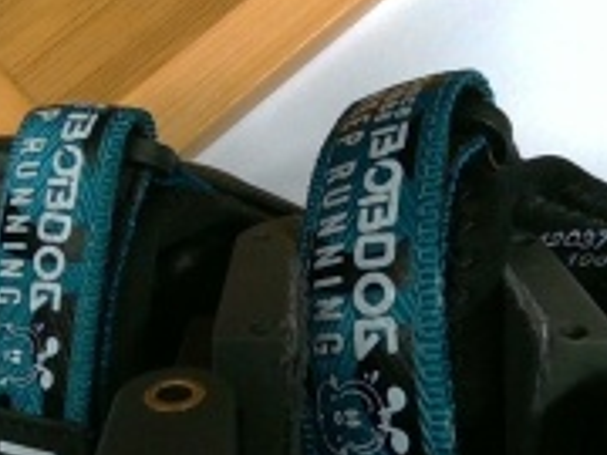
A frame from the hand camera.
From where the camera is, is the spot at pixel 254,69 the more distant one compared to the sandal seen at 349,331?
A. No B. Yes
B
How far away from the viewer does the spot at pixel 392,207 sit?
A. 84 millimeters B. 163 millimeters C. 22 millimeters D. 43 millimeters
A
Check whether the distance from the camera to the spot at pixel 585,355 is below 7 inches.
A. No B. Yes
B
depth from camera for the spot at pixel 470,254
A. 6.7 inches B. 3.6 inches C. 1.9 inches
B
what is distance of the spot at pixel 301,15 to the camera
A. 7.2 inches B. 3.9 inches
A
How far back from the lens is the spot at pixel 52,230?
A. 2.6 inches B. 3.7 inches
B
